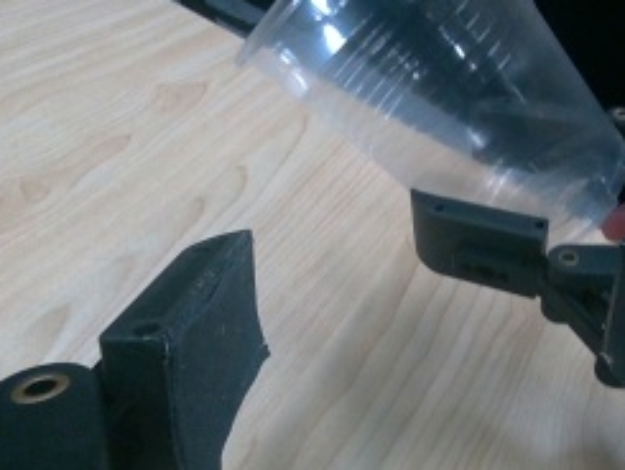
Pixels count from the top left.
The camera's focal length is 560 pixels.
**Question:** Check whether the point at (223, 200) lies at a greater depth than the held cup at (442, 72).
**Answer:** Yes

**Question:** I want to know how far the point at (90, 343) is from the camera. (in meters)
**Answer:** Approximately 0.227 m.

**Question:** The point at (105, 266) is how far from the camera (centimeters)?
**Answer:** The camera is 25.2 cm from the point at (105, 266).

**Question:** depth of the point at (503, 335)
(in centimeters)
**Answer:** The point at (503, 335) sits about 25.9 cm away.

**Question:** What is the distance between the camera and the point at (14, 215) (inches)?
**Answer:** Depth: 10.4 in.

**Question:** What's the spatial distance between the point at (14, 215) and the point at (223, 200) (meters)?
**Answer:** Straight line: 0.091 m.

